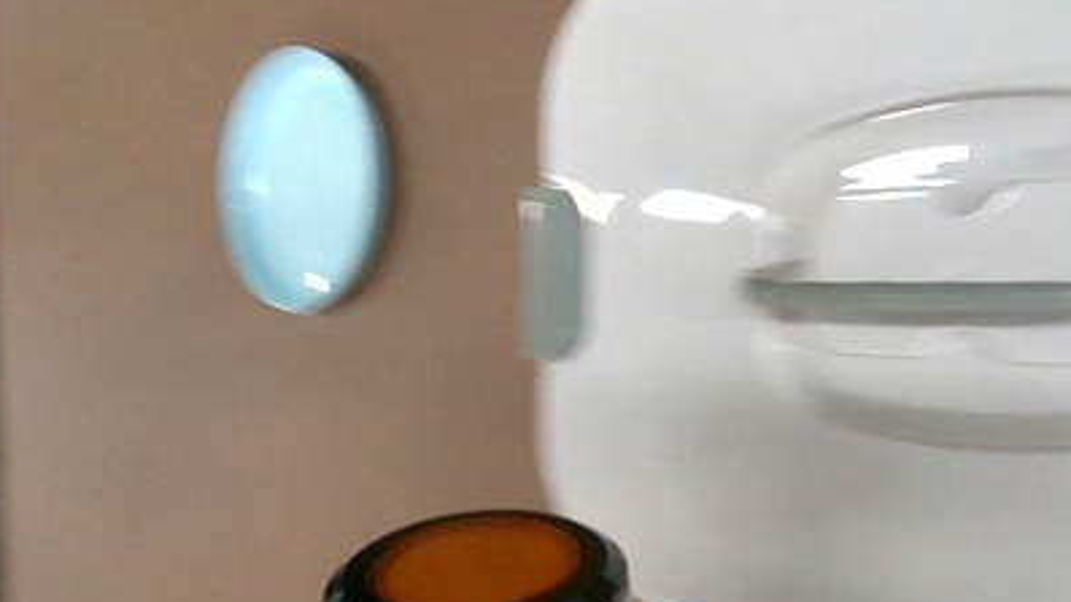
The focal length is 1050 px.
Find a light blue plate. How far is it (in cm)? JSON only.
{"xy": [303, 171], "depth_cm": 75.5}
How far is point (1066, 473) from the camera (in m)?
0.276
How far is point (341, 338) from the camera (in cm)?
74.5
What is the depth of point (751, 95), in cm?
33.3
